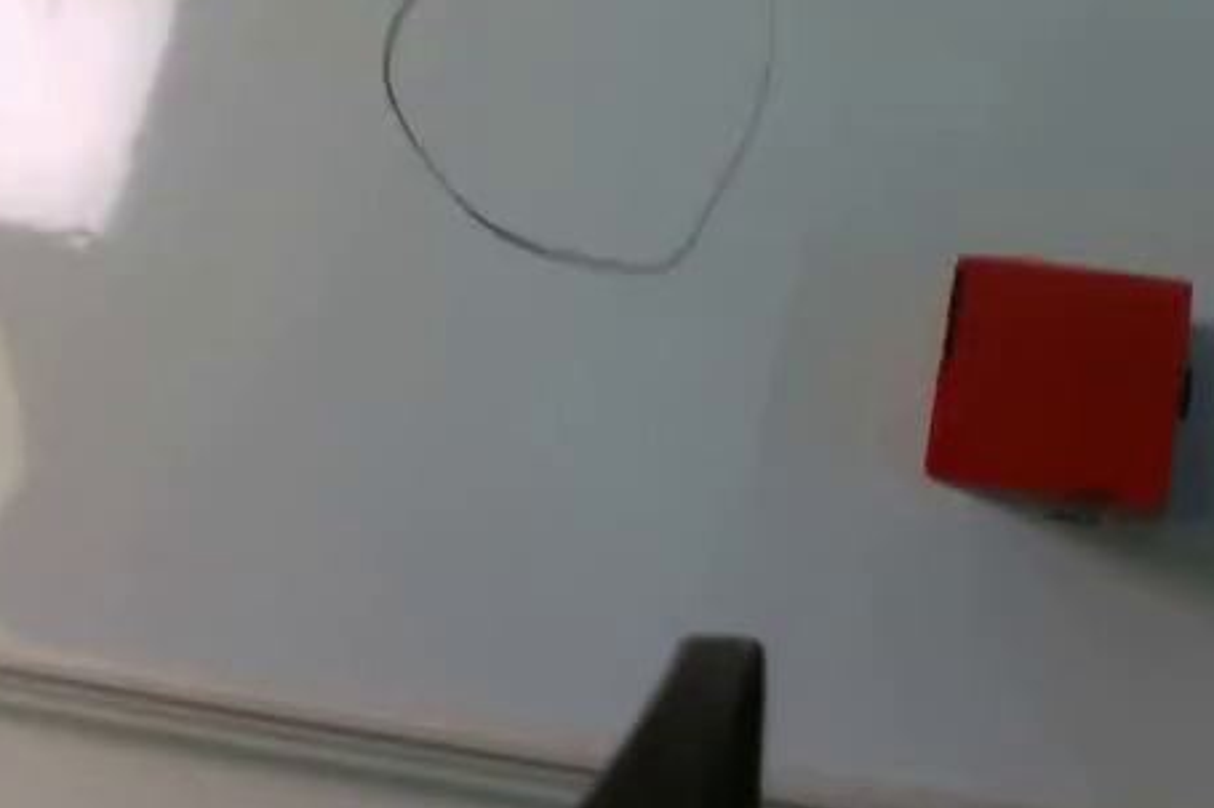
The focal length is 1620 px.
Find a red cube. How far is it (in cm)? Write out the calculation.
Location: (1063, 356)
Edges: (939, 366), (1182, 401)
Span in the image = √((1182 - 939)² + (401 - 366)²) = 246 px
Actual span ≈ 4.8 cm
Distance = focal length · actual span / span in the image = 1620 · 4.8 / 246 = 31.6 cm
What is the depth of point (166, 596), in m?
0.417
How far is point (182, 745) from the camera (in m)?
0.412
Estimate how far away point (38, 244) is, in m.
0.445
